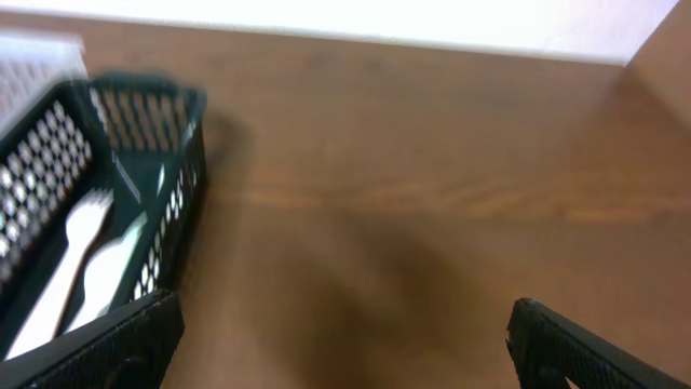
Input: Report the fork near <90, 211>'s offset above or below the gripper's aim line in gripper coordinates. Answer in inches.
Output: 2.6 in down
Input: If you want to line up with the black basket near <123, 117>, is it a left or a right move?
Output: left
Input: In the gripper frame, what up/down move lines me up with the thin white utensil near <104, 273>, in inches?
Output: 3.7 in down
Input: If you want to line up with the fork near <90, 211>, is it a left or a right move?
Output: left
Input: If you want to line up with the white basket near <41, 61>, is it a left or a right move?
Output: left
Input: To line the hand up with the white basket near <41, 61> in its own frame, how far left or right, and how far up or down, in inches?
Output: 11.1 in left and 1.9 in up
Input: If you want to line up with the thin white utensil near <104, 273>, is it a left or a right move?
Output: left
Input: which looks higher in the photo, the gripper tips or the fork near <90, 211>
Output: the fork near <90, 211>
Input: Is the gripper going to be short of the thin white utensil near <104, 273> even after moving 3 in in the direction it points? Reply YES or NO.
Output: YES
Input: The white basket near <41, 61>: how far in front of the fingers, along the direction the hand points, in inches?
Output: approximately 10.7 in
